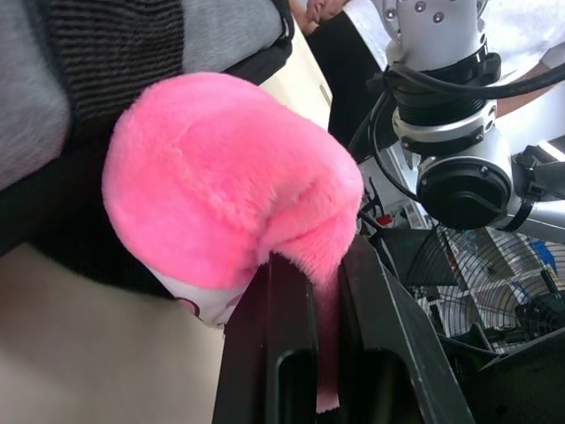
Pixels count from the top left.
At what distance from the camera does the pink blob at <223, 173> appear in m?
about 0.071 m
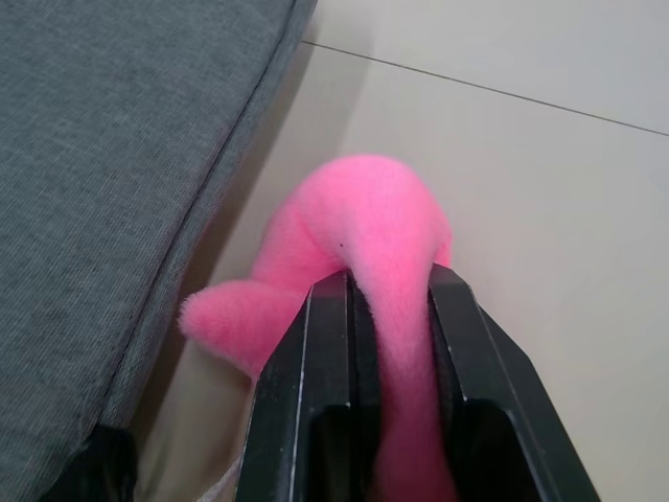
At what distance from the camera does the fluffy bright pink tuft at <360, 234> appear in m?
about 0.076 m
